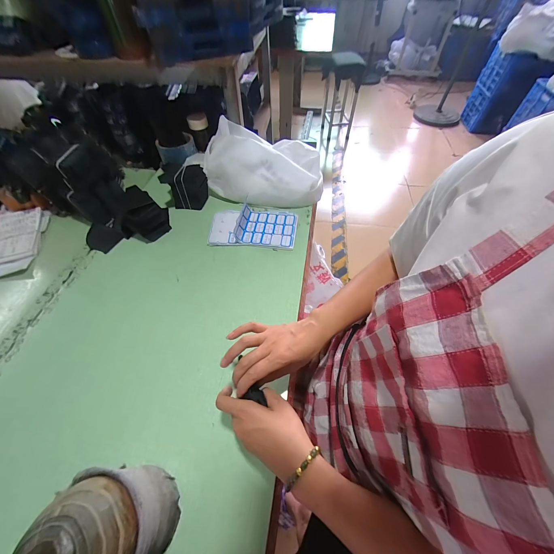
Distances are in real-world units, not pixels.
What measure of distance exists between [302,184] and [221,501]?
640mm

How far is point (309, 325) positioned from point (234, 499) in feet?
0.832

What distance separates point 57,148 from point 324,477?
0.884 metres

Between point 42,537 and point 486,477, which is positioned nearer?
point 486,477

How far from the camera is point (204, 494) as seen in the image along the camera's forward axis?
1.082 ft

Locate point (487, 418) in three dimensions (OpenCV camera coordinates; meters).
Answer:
(0.145, 0.097, 0.166)

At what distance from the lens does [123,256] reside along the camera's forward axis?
57.9 cm

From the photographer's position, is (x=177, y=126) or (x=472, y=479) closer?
(x=472, y=479)

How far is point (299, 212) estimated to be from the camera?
2.167ft

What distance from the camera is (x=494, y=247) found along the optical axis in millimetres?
184

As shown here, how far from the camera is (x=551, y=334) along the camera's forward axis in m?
0.149

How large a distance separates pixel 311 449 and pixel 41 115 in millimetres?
1376

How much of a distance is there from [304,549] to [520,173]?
0.571 m

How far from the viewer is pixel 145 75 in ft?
1.944

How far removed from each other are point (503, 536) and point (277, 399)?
0.718ft

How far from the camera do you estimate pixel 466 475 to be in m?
0.167

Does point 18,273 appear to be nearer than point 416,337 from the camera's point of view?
No

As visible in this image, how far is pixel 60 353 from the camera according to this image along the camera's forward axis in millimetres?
453

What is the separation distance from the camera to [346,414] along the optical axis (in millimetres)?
351

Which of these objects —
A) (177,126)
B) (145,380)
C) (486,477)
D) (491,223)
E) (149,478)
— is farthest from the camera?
(177,126)

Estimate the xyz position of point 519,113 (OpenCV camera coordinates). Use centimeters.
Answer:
(163.4, -109.7, 162.1)

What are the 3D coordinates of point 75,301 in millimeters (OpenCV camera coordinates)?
(-429, 52, 513)

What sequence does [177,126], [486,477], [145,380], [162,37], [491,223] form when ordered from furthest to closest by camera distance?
[177,126] > [162,37] > [145,380] > [491,223] > [486,477]
